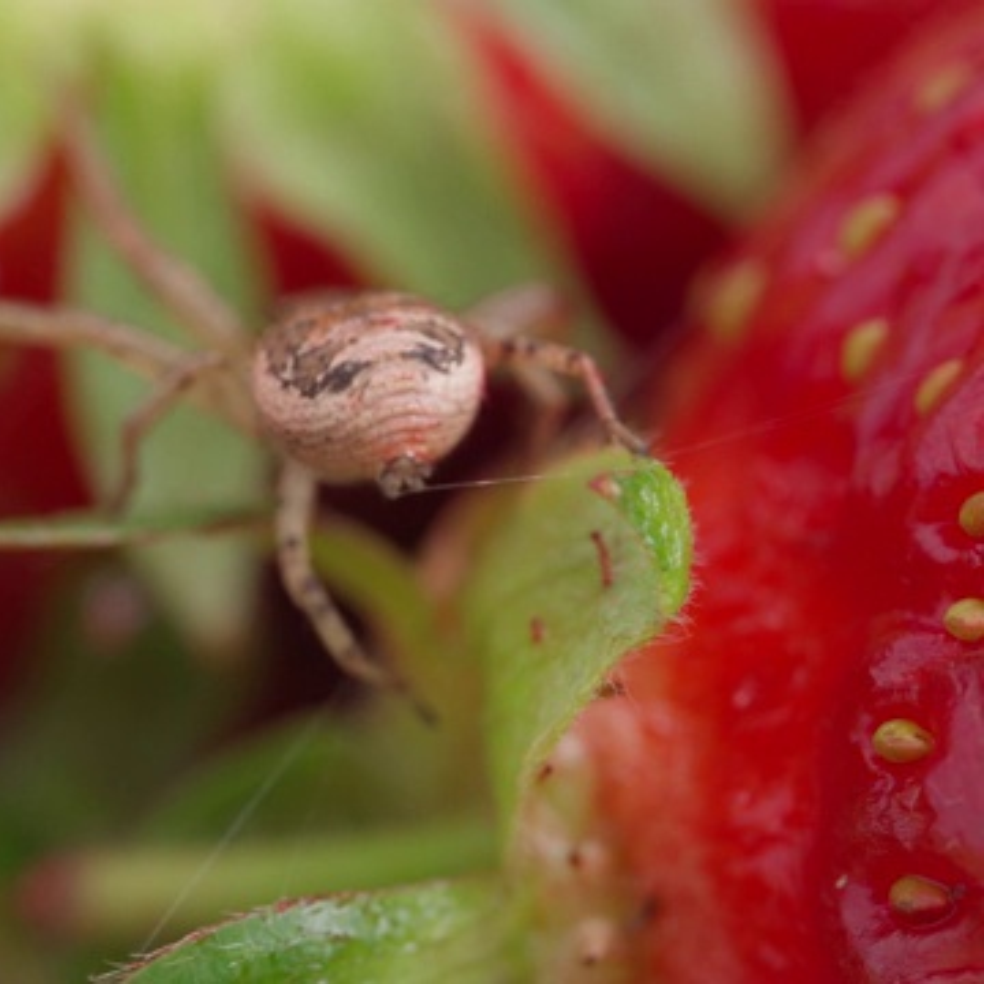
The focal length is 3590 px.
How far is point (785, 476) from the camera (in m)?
0.061
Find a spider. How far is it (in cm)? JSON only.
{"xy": [299, 381], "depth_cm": 6.0}
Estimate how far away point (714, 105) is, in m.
0.076
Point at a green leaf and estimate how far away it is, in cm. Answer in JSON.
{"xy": [97, 280], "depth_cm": 7.2}
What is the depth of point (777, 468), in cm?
6.1
